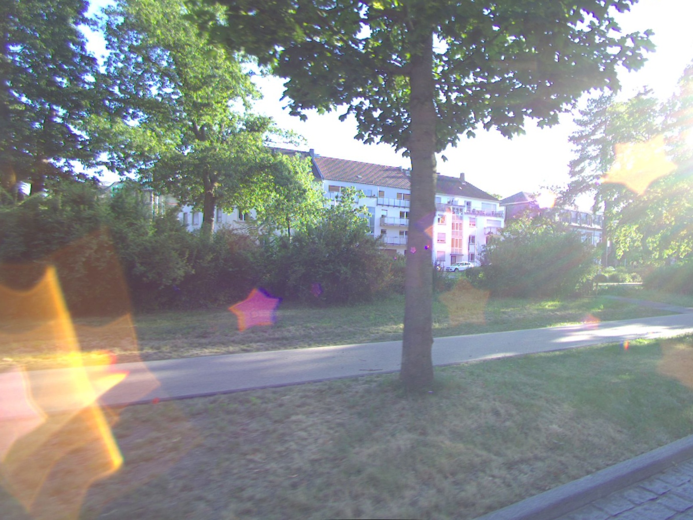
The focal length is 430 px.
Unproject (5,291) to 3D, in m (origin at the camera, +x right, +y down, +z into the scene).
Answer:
(-6.60, 0.59, 8.74)

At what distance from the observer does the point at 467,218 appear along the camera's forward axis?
226 feet

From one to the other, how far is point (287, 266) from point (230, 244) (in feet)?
4.75

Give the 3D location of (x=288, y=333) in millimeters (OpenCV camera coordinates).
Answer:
(-1001, 1227, 7497)

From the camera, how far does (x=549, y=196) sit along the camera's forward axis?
6337cm

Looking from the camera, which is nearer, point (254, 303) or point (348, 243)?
point (254, 303)

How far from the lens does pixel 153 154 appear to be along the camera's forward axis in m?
32.3

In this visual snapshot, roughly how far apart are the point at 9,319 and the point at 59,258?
1296mm

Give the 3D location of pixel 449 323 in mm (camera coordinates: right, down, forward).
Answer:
(2219, 1303, 9029)

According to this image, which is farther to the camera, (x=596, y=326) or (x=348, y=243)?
(x=348, y=243)

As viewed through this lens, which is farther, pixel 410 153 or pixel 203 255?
pixel 203 255

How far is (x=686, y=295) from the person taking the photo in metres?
16.0

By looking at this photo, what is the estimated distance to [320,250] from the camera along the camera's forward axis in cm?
1002

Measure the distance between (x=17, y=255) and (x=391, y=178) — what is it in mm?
59791

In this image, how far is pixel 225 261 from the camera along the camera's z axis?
966 cm

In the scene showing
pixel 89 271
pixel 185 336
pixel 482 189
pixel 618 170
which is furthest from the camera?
pixel 482 189

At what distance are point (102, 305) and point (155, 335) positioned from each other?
240cm

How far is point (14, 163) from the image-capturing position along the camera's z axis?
96.4 feet

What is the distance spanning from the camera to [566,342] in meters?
6.82

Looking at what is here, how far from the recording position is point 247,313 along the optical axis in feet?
27.9

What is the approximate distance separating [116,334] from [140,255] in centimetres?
182

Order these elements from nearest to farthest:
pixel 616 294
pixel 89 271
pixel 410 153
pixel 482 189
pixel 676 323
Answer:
pixel 410 153, pixel 89 271, pixel 676 323, pixel 616 294, pixel 482 189

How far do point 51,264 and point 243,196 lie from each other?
29.5 meters
